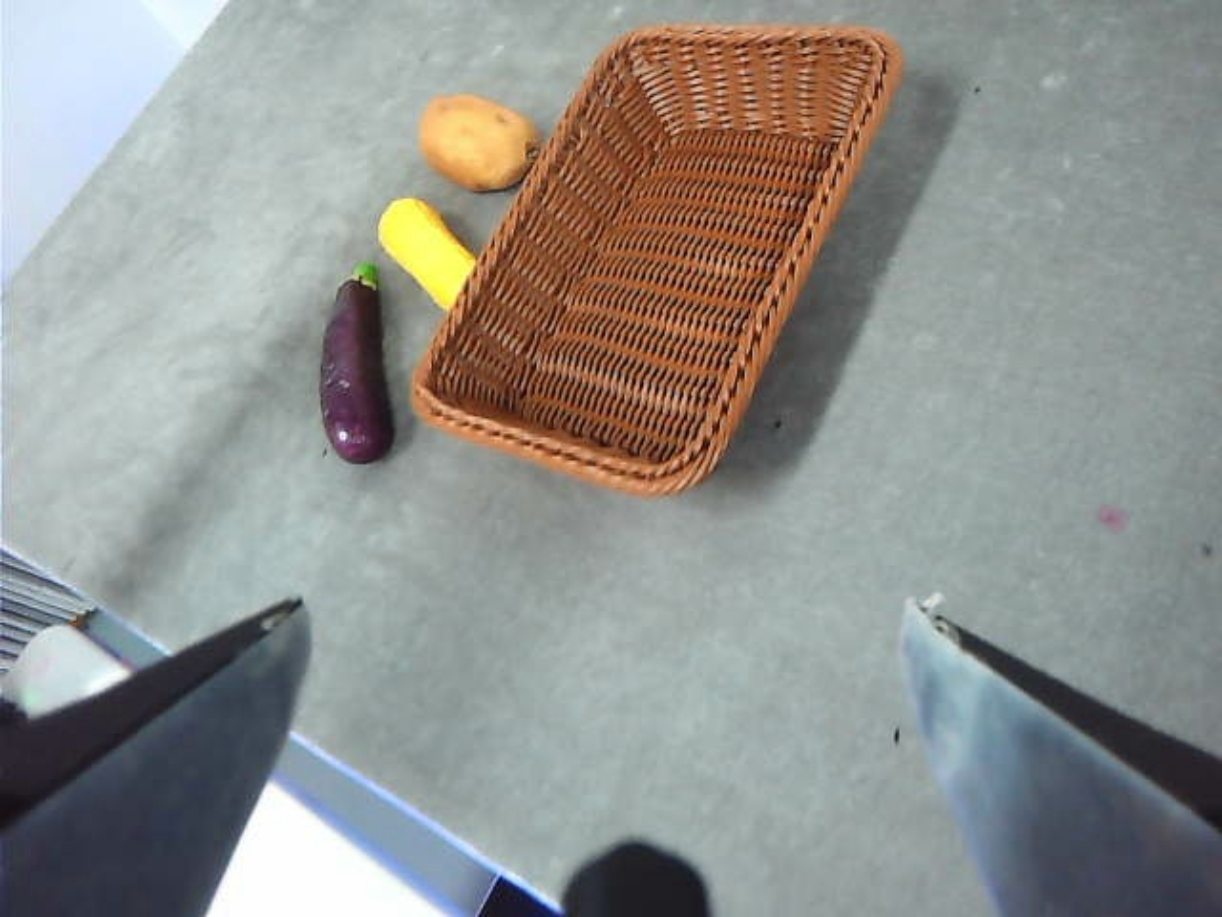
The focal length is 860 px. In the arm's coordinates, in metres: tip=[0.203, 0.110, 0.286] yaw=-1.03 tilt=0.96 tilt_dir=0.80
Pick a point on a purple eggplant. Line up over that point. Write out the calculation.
Purple eggplant: at (358, 421)
Spot straight below the gripper: (847, 851)
Gap right in the picture ~ -0.257 m
Gap up in the picture ~ 0.242 m
Picture right, in the arm's axes = (cos(yaw), sin(yaw)) = (cos(-1.03), sin(-1.03)) = (0.515, -0.857)
Picture up, in the arm's axes = (-sin(yaw), cos(yaw)) = (0.857, 0.515)
Move = gap right * picture right + gap up * picture up = -0.257 * (0.515, -0.857) + 0.242 * (0.857, 0.515) = (0.075, 0.345) m
Target = tip + move = (0.203, 0.110) + (0.075, 0.345) = (0.278, 0.455) m
Length of the move = sqrt(0.075**2 + 0.345**2) = 0.353 m
Lined up before moving (within 0.02 m)? 0.353 >= 0.02, so no
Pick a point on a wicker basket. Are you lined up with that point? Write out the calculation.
Wicker basket: at (600, 352)
Spot straight below the gripper: (847, 851)
Gap right in the picture ~ -0.109 m
Gap up in the picture ~ 0.273 m
Picture right, in the arm's axes = (cos(yaw), sin(yaw)) = (cos(-1.03), sin(-1.03)) = (0.515, -0.857)
Picture up, in the arm's axes = (-sin(yaw), cos(yaw)) = (0.857, 0.515)
Move = gap right * picture right + gap up * picture up = -0.109 * (0.515, -0.857) + 0.273 * (0.857, 0.515) = (0.178, 0.234) m
Target = tip + move = (0.203, 0.110) + (0.178, 0.234) = (0.381, 0.344) m
Length of the move = sqrt(0.178**2 + 0.234**2) = 0.294 m
Lined up (within 0.02 m)? 0.294 >= 0.02, so no
